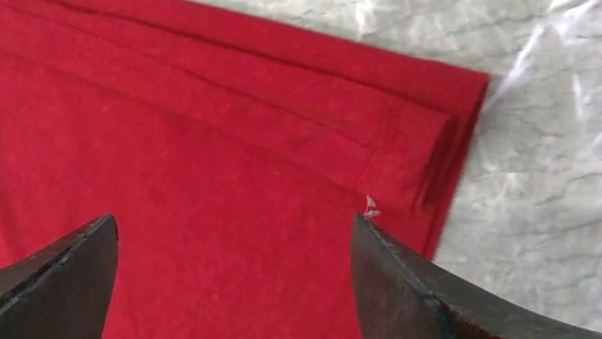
| the red cloth near [5, 103] L-R distance from jaws | left 152 mm |
